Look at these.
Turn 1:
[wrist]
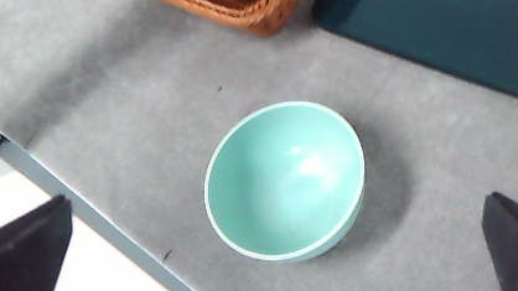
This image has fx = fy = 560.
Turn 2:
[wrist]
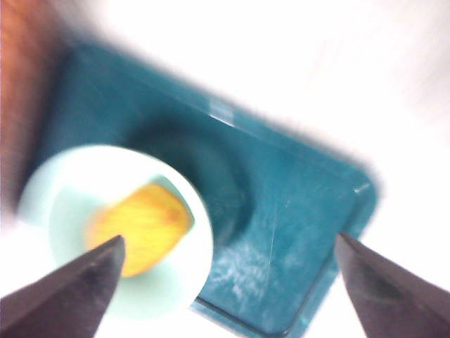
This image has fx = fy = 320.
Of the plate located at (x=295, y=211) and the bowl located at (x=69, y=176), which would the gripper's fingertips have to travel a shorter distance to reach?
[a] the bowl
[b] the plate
[b]
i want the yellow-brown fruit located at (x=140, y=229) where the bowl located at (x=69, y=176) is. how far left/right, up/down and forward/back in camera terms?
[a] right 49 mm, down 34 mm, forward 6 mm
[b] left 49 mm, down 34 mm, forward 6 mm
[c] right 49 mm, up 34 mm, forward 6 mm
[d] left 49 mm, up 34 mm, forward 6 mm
[d]
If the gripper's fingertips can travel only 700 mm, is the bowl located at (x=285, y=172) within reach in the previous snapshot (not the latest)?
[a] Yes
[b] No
[a]
